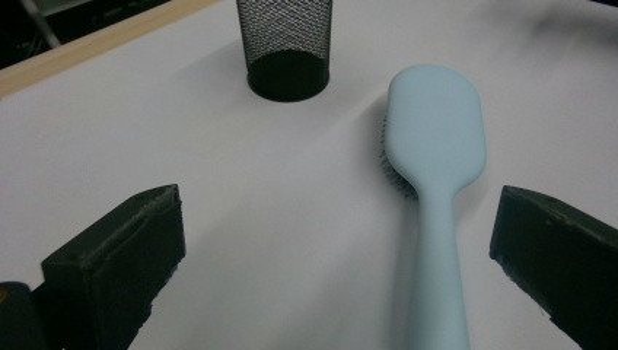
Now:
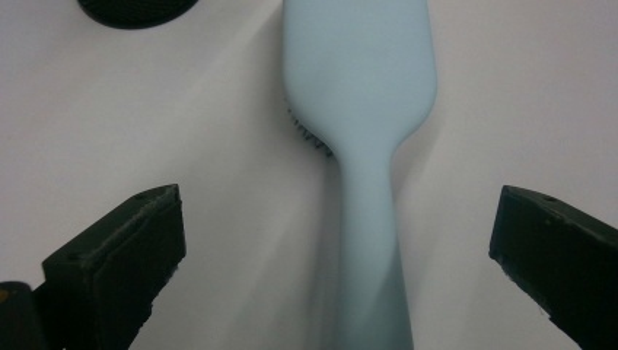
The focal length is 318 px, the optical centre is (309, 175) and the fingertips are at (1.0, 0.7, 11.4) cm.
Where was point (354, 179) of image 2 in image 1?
[430, 206]
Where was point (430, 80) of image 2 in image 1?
[483, 151]
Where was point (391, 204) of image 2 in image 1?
[453, 228]
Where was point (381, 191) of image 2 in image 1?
[447, 216]
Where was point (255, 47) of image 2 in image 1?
[360, 122]
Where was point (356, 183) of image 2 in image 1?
[431, 208]
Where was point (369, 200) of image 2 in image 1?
[439, 221]
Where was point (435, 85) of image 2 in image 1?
[486, 154]
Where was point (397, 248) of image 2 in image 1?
[457, 258]
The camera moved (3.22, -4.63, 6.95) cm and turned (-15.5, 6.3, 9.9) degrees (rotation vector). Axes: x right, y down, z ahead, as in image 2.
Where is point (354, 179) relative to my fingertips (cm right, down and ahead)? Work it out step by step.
In image 1: (430, 206)
Lens distortion: small
Corrected for the turn = (430, 206) rotated by (15.5, -6.3, -9.9) degrees = (389, 102)
Disparity in y = 102 - 179 = -77 px
Pixels from centre = 102 - 175 = -73 px
Depth = (focal length * move down - pixels from centre * move ahead) / disparity = (318 * (-4.63) - (-73) * 6.95) / (-77) = (-1472.34 - (-507.35)) / (-77) = -964.99 / (-77) = 12.5 cm
Right of the camera = (x - centre x) * depth / focal length = (354 - 309) * 12.5 / 318 = 1.8 cm
Down from the camera = (y - centre y) * depth / focal length = (179 - 175) * 12.5 / 318 = 0.2 cm
Offset = (right, down, depth) - fingertips = (1.8, 0.2, 12.5) - (1.0, 0.7, 11.4) = (0.8, -0.5, 1.1) cm
Would the fingertips close on that exact spot? maybe
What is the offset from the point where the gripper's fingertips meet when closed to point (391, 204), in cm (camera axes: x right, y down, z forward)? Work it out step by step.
In image 1: (453, 228)
Lens distortion: small
Corrected for the turn = (453, 228) rotated by (15.5, -6.3, -9.9) degrees = (412, 120)
Disparity in y = 120 - 204 = -84 px
Pixels from centre = 120 - 175 = -55 px
Depth = (focal length * move down - pixels from centre * move ahead) / disparity = (318 * (-4.63) - (-55) * 6.95) / (-84) = (-1472.34 - (-382.25)) / (-84) = -1090.09 / (-84) = 13.0 cm
Right of the camera = (x - centre x) * depth / focal length = (391 - 309) * 13.0 / 318 = 3.4 cm
Down from the camera = (y - centre y) * depth / focal length = (204 - 175) * 13.0 / 318 = 1.2 cm
Offset = (right, down, depth) - fingertips = (3.4, 1.2, 13.0) - (1.0, 0.7, 11.4) = (2.4, 0.5, 1.6) cm
Would the fingertips close on that exact spot? maybe
